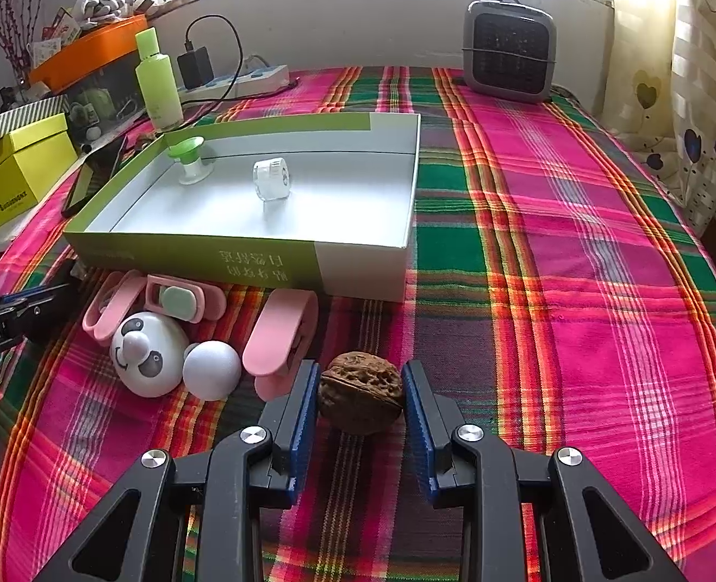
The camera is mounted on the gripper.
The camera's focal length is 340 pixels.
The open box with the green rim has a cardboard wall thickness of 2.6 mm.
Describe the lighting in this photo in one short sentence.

The scene is lit by fairly bright, soft light that looks like daylight.

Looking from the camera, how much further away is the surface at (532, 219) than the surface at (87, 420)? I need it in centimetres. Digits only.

6.6

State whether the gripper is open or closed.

Partly closed, around a walnut

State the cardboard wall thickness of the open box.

2.6 mm

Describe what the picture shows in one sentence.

A two-jawed gripper holds a walnut over a bed or table covered in colourful plaid cloth, with an open box, pink plastic pieces and a white panda-faced object nearby.

